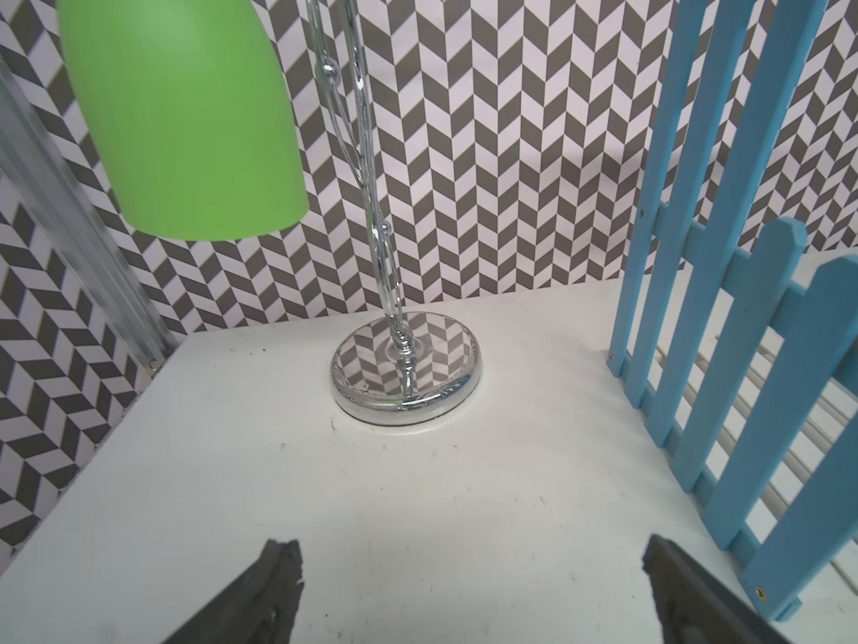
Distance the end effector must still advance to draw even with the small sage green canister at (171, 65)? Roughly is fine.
10 centimetres
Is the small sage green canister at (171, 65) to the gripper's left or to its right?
left
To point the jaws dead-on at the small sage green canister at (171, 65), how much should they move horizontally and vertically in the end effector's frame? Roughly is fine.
left 10 centimetres and up 11 centimetres
